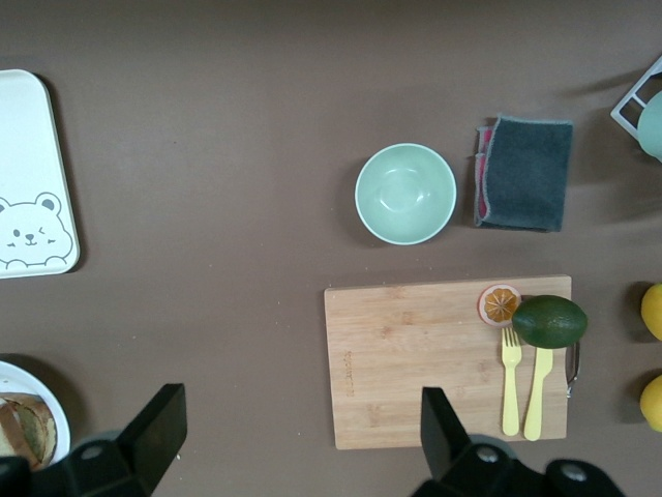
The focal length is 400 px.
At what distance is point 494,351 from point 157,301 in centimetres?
47.2

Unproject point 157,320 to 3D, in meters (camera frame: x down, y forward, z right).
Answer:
(0.100, 0.566, -0.250)

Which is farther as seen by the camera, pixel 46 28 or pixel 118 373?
pixel 118 373

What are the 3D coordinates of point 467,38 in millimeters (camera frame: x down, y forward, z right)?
(-263, 493, 166)

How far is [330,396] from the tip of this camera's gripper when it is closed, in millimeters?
439

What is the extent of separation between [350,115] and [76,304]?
1.525 ft

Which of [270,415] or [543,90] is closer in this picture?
[543,90]

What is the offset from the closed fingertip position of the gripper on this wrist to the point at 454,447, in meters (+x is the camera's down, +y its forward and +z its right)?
(-0.004, -0.051, 0.045)

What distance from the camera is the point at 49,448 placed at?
1.852 ft

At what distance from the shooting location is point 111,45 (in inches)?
19.92

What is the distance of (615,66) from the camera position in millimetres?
493

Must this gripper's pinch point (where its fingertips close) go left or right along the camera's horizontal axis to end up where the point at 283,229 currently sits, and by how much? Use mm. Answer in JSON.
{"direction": "left", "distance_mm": 56}

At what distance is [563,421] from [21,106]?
0.85 meters

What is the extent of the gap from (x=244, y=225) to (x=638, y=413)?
617 millimetres

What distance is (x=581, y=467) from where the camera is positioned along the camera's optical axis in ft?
0.31

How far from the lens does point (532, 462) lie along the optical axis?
1.913 ft

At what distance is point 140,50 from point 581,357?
2.367ft

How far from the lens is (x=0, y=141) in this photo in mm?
526

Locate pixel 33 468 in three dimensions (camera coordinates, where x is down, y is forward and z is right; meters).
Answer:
(0.304, 0.554, -0.418)

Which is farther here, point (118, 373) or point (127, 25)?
point (118, 373)

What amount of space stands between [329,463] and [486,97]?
0.56m

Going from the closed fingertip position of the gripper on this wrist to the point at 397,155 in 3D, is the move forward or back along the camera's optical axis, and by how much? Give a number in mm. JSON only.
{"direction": "forward", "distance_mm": 321}

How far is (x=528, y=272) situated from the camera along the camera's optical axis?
0.54 m

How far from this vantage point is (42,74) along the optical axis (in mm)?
514

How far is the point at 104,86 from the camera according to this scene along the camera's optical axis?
1.688ft
